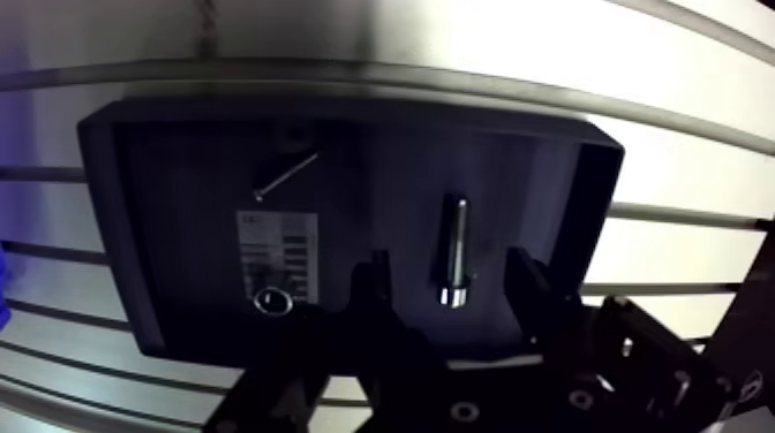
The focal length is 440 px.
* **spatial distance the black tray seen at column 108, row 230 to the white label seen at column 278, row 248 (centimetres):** 8
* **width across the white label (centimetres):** 4
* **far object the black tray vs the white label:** white label
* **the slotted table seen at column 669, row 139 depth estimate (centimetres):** 18
